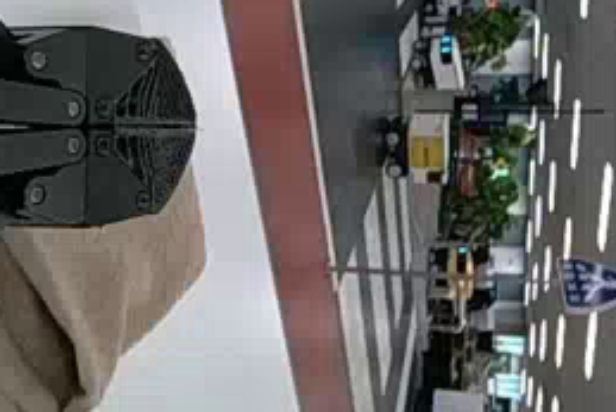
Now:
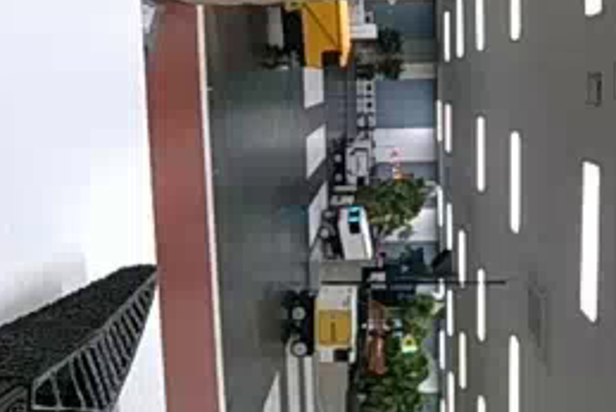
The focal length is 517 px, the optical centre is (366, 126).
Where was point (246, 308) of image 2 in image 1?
[342, 132]
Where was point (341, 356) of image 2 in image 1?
[434, 177]
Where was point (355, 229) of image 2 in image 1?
[447, 60]
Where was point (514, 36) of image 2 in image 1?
out of view
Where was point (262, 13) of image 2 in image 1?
out of view
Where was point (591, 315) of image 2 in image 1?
out of view
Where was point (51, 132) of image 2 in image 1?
out of view
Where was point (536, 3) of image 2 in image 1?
out of view
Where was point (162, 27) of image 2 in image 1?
out of view
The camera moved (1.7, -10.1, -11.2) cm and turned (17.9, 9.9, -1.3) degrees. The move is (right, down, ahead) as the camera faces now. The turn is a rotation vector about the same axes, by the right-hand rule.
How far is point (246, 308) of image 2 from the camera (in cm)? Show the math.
Match in image 1: (342, 132)
Lens distortion: small
With the camera's turn undone = (342, 132) rotated by (-17.9, -9.9, 1.3) degrees = (244, 301)
Disparity in y = 301 − 308 = -7 px, too small to triangulate
Depth ≈ 399.9 cm
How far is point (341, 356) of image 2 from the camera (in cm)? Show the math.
Match in image 1: (434, 177)
Lens distortion: small
With the camera's turn undone = (434, 177) rotated by (-17.9, -9.9, 1.3) degrees = (342, 351)
Disparity in y = 351 − 356 = -5 px, too small to triangulate
Depth ≈ 534.3 cm
